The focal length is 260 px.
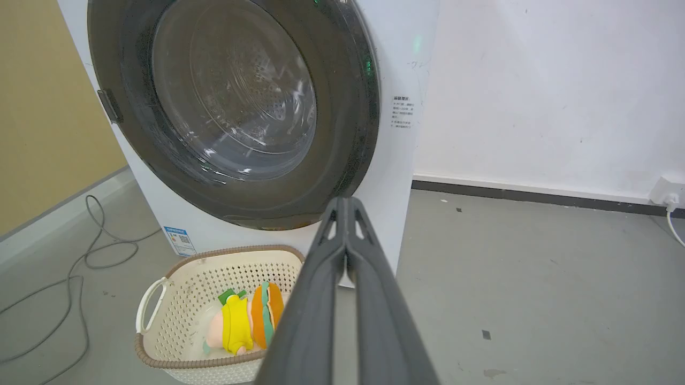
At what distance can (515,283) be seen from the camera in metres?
0.69

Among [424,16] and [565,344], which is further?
[565,344]

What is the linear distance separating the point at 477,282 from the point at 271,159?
24.23 inches

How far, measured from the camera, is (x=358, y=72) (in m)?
0.32

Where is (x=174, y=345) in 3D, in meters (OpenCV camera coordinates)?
(-0.337, 0.315, 0.518)

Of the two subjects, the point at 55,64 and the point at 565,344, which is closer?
the point at 565,344

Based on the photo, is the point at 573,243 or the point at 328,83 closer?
the point at 328,83

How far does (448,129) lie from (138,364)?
1.05 metres

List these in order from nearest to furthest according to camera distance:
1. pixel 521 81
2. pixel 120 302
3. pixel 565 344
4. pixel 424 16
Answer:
1. pixel 424 16
2. pixel 565 344
3. pixel 120 302
4. pixel 521 81

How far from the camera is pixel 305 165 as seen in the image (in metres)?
0.45

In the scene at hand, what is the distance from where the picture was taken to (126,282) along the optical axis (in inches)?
28.26

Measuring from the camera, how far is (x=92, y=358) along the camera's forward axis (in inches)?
21.49

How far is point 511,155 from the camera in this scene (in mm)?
895

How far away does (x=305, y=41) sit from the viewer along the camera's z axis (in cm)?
33.6

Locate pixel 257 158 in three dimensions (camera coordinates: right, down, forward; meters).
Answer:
(-0.170, -0.064, 0.531)

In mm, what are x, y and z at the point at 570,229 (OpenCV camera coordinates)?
(763, 129, 853)

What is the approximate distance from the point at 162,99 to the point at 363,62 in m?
0.39

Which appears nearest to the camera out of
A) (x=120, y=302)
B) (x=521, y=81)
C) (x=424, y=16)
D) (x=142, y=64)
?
(x=424, y=16)

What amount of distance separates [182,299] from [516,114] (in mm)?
1054

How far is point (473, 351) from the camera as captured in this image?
0.55 m

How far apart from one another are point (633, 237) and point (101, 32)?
4.738 feet

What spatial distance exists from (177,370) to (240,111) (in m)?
0.46

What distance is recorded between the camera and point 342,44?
0.31 metres
